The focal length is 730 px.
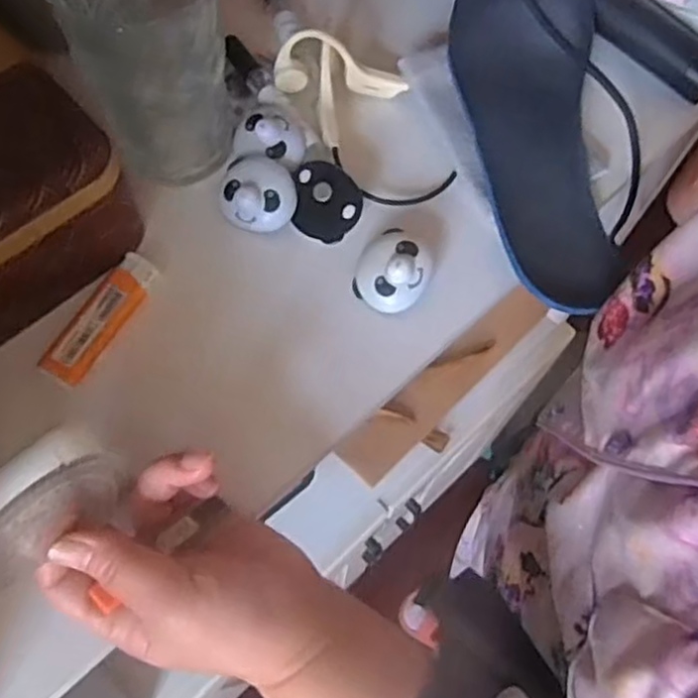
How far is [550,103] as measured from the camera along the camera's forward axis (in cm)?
45.1

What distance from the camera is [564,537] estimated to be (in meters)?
0.35

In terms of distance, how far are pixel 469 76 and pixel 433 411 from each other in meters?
0.40

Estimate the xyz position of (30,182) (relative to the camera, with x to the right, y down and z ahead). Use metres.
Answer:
(-0.146, -0.076, 0.336)

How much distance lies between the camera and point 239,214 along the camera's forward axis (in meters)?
0.41

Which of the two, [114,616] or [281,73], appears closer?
[114,616]

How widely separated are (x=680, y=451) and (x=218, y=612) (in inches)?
7.51

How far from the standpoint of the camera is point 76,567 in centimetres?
29.7

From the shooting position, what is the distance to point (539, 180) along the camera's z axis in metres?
0.43

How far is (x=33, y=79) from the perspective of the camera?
14.45 inches

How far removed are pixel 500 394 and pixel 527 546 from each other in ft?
1.33

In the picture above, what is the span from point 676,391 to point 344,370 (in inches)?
6.80

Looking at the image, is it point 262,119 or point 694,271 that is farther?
point 262,119

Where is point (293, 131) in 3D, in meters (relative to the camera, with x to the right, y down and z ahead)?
(-0.032, -0.128, 0.426)

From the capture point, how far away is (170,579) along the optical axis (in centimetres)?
29.0

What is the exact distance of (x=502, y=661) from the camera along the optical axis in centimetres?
32.8

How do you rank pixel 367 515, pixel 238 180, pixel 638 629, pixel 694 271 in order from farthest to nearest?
pixel 367 515
pixel 238 180
pixel 694 271
pixel 638 629

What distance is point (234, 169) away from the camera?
1.377 ft

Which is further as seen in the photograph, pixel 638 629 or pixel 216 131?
pixel 216 131

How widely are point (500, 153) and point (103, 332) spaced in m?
0.25

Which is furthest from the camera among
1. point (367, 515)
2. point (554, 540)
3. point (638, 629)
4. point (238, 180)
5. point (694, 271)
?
point (367, 515)

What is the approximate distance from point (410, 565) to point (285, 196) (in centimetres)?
82.6

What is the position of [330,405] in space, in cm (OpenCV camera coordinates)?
(-1.0, 3.0, 38.6)
